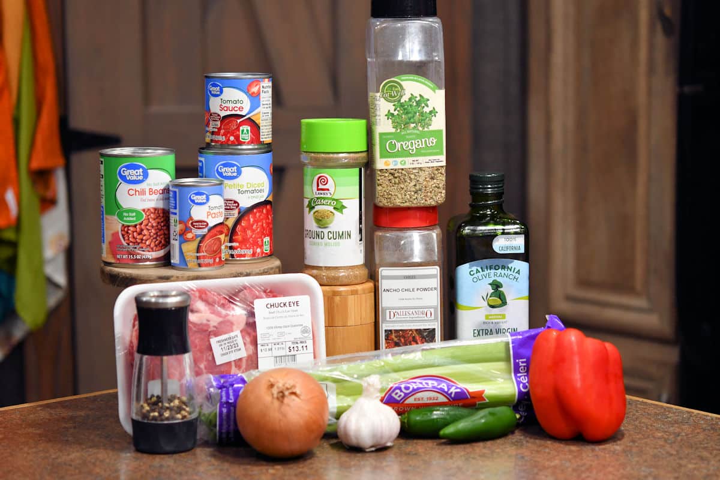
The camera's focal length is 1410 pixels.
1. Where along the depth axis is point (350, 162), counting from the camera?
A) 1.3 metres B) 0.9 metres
A
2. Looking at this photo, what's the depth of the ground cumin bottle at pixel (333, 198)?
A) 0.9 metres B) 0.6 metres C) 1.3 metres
C
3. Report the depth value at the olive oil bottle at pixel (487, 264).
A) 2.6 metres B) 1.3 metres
B
